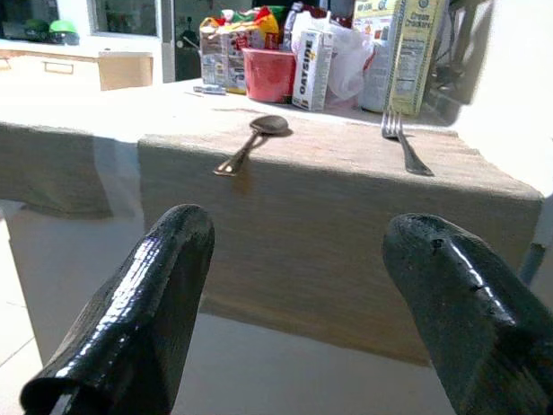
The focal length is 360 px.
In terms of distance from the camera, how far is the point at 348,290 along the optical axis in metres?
0.337

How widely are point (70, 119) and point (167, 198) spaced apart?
0.145 metres

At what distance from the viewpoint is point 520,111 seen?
364 mm

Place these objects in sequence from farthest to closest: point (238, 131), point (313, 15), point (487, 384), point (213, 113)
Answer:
point (313, 15) > point (213, 113) > point (238, 131) > point (487, 384)

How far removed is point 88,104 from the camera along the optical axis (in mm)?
457

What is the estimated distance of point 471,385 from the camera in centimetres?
6.7

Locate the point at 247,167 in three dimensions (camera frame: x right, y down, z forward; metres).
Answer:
(-0.025, -0.034, 0.309)

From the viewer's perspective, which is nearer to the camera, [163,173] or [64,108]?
[163,173]

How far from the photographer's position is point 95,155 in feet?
1.105

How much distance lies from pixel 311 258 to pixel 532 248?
0.578 feet

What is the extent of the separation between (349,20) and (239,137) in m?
0.432

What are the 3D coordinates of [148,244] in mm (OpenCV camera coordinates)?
(-26, 8, 74)

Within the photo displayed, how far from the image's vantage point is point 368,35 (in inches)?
22.51

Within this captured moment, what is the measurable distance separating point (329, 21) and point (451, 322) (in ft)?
1.888

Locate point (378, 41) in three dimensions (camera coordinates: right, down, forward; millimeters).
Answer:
(162, -264, 570)

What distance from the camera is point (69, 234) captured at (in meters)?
0.410

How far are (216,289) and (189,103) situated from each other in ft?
0.982

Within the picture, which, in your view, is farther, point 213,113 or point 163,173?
point 213,113

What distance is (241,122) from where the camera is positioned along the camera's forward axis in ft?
1.436

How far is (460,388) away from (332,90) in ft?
1.895

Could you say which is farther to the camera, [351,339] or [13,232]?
[13,232]

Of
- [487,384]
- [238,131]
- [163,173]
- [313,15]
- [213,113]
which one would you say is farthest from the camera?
[313,15]

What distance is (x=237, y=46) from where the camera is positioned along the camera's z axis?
0.686 m
